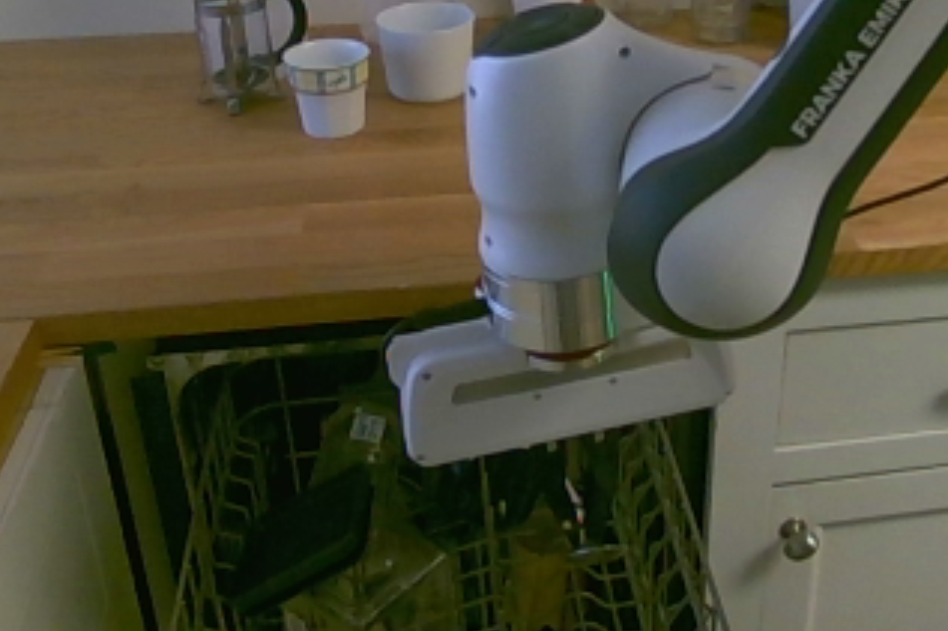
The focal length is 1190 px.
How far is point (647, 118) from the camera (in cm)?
60.6
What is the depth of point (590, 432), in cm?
71.9
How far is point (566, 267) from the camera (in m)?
0.63
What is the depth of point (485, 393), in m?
0.68
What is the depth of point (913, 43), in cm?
50.2
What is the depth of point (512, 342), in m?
0.66
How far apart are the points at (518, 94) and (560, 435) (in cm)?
23.5
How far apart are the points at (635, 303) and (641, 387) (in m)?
0.16
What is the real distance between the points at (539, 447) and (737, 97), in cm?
25.7
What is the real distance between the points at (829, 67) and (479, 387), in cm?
29.6
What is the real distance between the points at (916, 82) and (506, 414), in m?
0.32
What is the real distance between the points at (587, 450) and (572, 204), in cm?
19.0
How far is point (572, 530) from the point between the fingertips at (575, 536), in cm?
2.0
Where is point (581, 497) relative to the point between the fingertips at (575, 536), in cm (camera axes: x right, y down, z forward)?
0.4, -3.3, -2.7
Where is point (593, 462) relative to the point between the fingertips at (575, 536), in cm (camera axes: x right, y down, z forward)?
1.1, -5.8, -3.6
